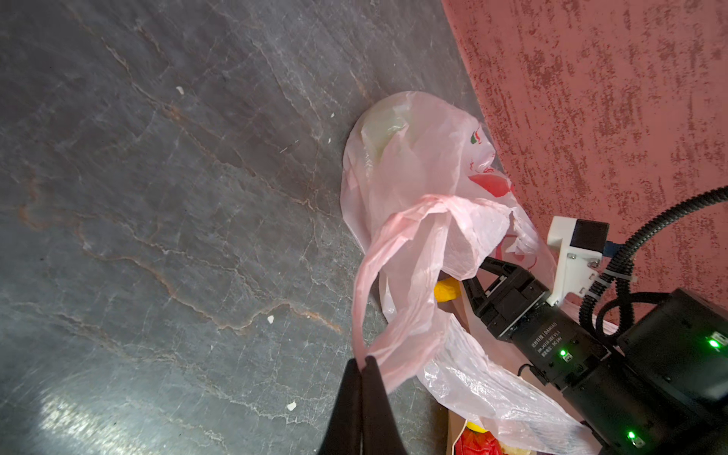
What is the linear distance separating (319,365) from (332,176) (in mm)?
185

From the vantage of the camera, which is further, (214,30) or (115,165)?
(214,30)

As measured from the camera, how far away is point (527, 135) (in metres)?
0.56

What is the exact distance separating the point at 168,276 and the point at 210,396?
9.3 cm

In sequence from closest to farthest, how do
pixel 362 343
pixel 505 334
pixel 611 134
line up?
pixel 362 343 → pixel 505 334 → pixel 611 134

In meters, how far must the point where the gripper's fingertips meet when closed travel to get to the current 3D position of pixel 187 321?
0.16

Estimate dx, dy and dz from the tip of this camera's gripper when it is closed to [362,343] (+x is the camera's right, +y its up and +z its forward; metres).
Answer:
(0.001, 0.010, 0.002)

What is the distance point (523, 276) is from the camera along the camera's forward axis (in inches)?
9.80

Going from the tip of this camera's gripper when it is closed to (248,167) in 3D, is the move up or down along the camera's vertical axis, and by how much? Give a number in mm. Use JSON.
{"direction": "up", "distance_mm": 100}

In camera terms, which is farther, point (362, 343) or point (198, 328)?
point (198, 328)

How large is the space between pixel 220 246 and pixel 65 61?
14.1 centimetres

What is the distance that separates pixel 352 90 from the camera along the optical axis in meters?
0.31

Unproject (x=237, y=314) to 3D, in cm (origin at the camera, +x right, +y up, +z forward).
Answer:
(-10.3, -6.9, 21.4)

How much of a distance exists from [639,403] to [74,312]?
1.282 feet

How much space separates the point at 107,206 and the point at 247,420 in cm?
18.4

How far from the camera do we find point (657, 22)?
1.209 feet

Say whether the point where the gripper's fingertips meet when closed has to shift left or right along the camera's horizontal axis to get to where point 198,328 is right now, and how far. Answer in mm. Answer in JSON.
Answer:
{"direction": "left", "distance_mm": 124}

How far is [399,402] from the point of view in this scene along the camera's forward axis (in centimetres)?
32.7

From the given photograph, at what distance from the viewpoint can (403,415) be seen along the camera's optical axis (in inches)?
12.99

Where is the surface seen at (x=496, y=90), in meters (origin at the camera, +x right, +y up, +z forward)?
(0.282, 0.264, 0.535)

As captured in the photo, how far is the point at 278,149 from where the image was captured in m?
0.25

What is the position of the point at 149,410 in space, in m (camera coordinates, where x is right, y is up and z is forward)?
(-0.144, -0.117, 0.175)

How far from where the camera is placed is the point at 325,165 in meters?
0.28

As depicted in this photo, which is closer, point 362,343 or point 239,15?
point 362,343

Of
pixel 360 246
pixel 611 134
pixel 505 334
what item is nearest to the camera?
pixel 505 334

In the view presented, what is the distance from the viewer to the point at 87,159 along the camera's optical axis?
16.4 cm

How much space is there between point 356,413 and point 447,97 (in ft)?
1.63
